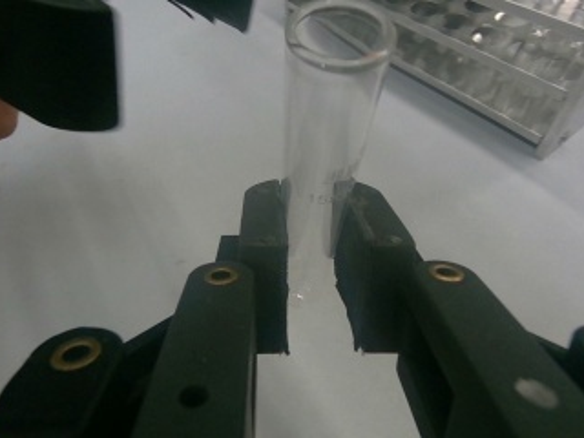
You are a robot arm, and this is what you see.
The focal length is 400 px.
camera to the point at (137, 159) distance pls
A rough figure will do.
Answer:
259 mm
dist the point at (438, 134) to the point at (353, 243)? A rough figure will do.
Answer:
191 mm
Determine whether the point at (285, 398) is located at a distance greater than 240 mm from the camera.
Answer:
no
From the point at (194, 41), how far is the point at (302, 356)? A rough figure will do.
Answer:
279 mm
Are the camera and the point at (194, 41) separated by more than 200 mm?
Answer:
yes
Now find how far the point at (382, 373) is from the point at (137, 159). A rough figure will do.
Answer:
196 mm
